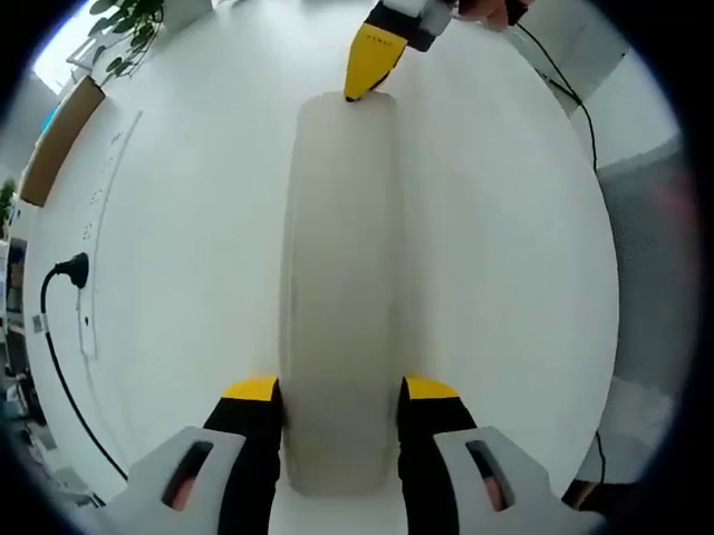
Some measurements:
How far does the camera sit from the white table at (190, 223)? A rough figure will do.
around 13 cm
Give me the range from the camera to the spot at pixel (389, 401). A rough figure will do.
around 9 cm
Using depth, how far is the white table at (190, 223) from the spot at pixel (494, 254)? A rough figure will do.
around 20 cm
